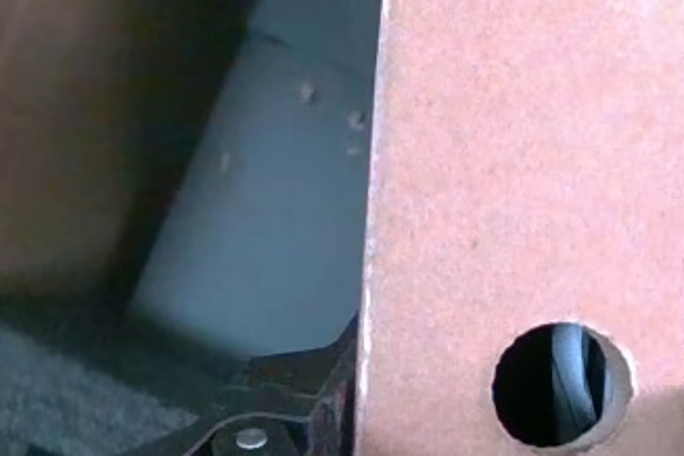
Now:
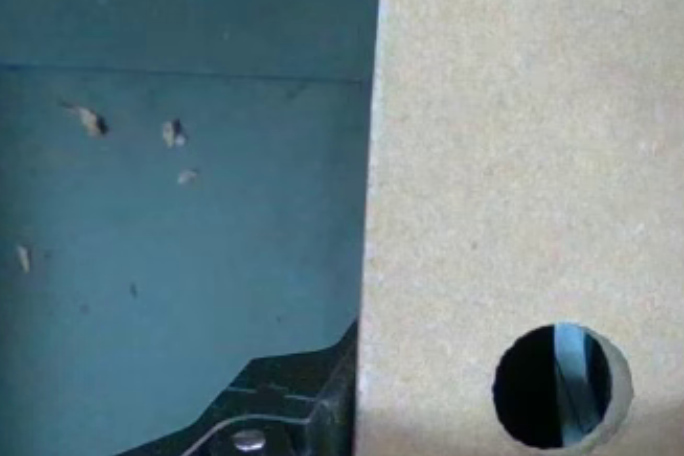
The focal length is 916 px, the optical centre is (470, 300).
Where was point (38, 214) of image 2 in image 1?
[244, 138]
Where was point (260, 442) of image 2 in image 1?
on the gripper
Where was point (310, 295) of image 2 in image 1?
hidden
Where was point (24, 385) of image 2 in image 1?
[182, 247]
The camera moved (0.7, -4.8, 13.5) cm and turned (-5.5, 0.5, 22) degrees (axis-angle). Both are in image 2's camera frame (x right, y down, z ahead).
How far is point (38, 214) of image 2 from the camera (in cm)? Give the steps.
Match in image 1: (244, 138)
Lens distortion: small
With the camera's turn undone = (244, 138) rotated by (5.5, -0.5, -22) degrees = (170, 148)
Disparity in x = 170 - 38 = 132 px
Pixels from centre = 170 - 470 = -300 px
Depth = (focal length * move right - pixels from centre * move ahead) / disparity = (916 * 0.7 - (-300) * 13.5) / 132 = (641.2 - (-4050)) / 132 = 4691.2 / 132 = 35.5 cm
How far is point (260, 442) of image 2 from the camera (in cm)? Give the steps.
Match in image 1: it moves with the camera, so can't triangulate
Estimated depth: about 11.3 cm
